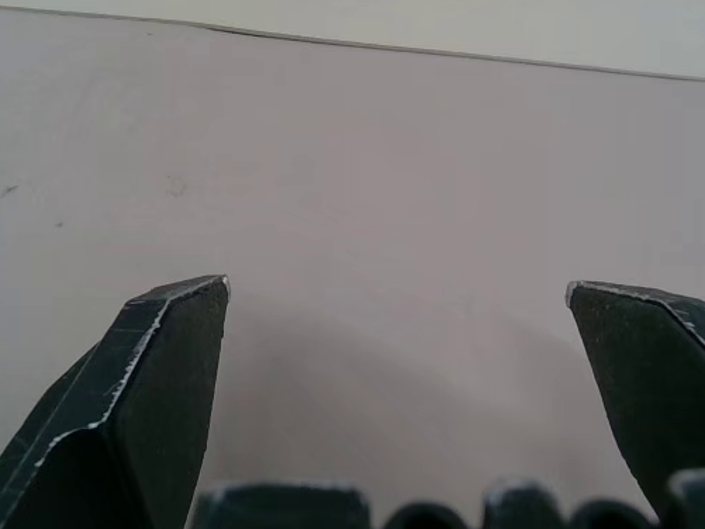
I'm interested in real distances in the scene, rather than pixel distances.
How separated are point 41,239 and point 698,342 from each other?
130 millimetres

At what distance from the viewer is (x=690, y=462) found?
68 mm

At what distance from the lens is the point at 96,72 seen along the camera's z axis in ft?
0.527

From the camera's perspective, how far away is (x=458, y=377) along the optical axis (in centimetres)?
11.2

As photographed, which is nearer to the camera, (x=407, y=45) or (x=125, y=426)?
(x=125, y=426)

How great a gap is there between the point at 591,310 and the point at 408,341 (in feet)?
0.124

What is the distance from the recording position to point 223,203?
0.138 meters

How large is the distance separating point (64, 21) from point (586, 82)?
0.173 meters

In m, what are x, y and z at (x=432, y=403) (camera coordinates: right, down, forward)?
(0.016, 0.027, 0.107)

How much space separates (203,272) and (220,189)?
2.7 centimetres

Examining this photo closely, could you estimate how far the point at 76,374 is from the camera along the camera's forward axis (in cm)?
6.5

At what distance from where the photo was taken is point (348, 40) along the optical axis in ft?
0.611

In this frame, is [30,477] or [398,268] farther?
[398,268]

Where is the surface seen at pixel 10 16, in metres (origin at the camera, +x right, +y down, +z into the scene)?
(-0.107, -0.078, 0.172)

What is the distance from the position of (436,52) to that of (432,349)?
118 mm

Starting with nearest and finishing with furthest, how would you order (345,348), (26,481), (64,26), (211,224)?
(26,481) < (345,348) < (211,224) < (64,26)

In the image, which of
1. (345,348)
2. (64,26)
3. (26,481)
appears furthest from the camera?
(64,26)

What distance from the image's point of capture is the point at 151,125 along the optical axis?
15.2 cm

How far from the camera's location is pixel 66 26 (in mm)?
173

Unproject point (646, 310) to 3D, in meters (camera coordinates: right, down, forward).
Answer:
(0.041, 0.006, 0.076)

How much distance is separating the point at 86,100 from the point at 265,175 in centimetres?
5.7

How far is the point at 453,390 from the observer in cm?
11.0

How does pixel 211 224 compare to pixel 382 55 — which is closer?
pixel 211 224
